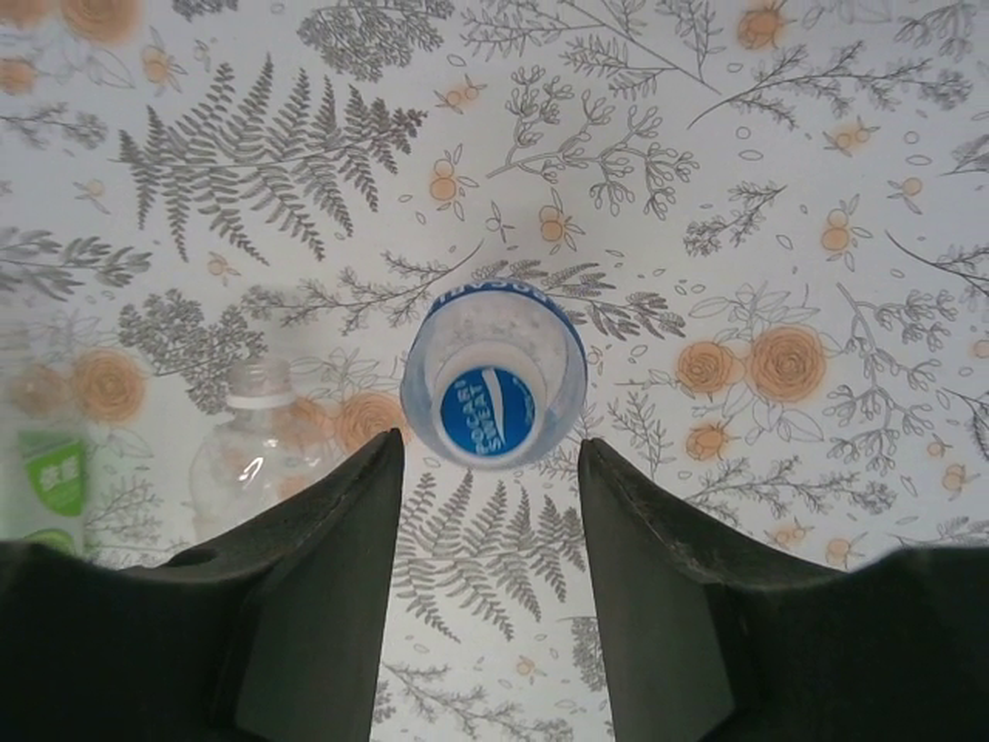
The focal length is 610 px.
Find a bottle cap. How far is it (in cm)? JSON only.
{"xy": [489, 401], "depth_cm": 15.6}
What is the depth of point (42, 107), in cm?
30.7
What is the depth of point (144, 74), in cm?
30.2
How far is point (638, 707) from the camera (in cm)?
8.8
